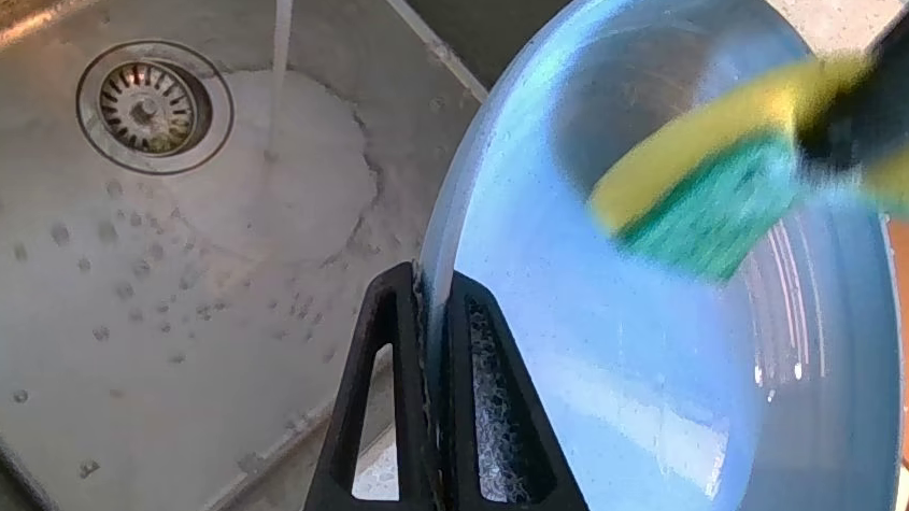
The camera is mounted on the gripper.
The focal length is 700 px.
**Question:** When you look at this photo, can you tell me which of the two, the drain strainer @ (152, 87) or the light blue plate, is positioned farther away from the camera that took it? Return JSON.
**Answer:** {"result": "drain strainer"}

**Question:** Give me the width of the drain strainer @ (152, 87), please. Report lengths in millimetres. Return JSON.
**Answer:** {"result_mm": 123}

